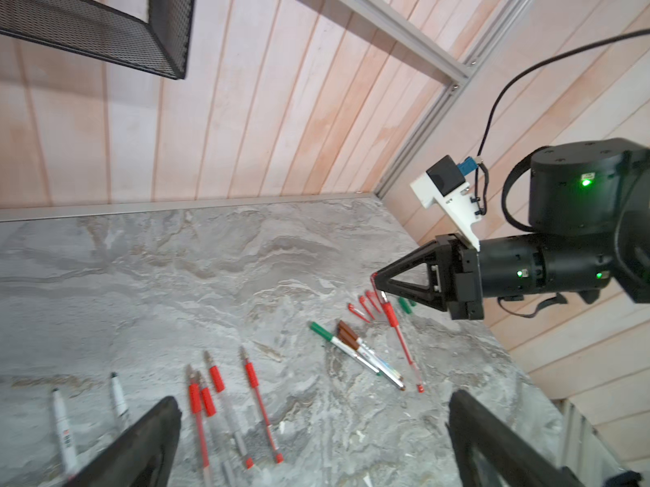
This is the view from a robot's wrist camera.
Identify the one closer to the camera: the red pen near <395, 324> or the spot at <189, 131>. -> the spot at <189, 131>
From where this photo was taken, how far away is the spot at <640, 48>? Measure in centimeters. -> 56.3 cm
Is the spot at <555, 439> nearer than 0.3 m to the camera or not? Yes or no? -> no
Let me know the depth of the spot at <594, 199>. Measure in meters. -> 0.224 m
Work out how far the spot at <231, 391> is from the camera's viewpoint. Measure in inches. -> 13.3 in
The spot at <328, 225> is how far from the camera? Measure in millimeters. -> 676 mm
